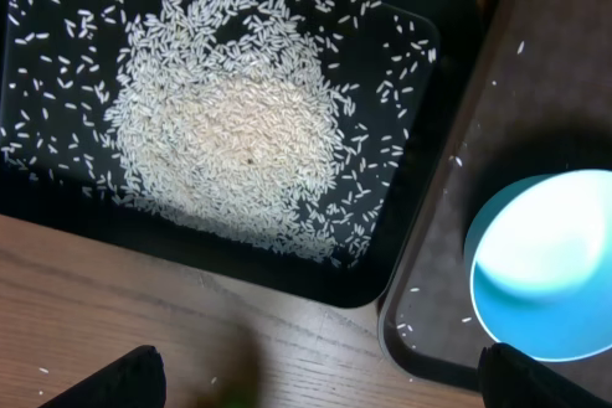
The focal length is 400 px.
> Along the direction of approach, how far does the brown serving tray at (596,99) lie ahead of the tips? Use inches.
about 7.4 in
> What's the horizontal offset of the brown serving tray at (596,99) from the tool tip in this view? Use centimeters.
17.4 cm to the right
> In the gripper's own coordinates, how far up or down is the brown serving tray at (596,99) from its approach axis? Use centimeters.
3.2 cm up
